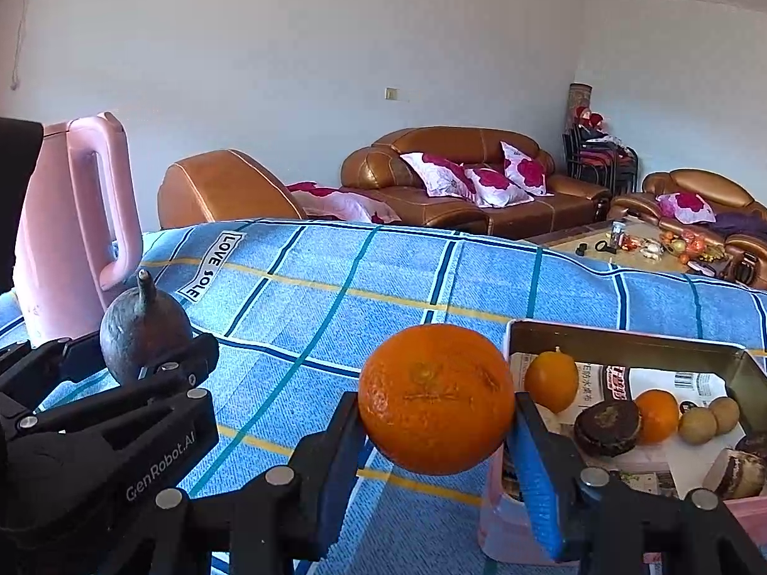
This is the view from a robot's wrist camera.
Starting from the centre of the picture, which direction leads toward the pink tin box at [759, 394], right or left?
Answer:
Right.
Should a rope on the pink tin box at [759, 394] be pulled leftwards to centre it in the frame?
Answer:
Yes.
